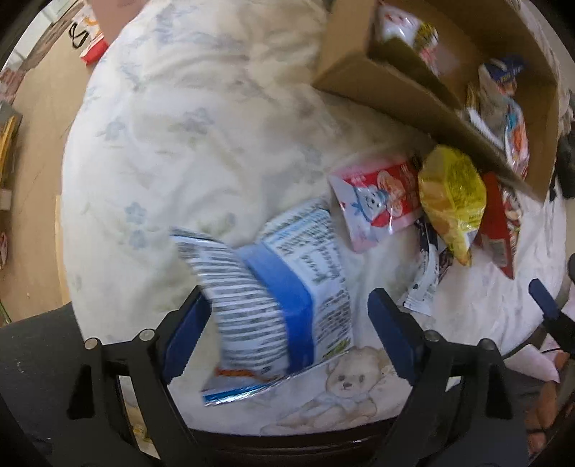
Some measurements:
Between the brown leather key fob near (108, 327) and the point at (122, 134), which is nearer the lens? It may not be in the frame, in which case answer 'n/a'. n/a
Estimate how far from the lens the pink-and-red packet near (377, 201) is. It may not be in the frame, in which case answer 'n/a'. about 15.7 cm
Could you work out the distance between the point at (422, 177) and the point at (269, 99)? about 12.8 cm
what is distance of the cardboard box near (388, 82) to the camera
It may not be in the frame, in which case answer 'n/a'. about 8.7 cm
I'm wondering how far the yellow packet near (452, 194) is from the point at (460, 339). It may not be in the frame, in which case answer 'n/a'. about 18.2 cm
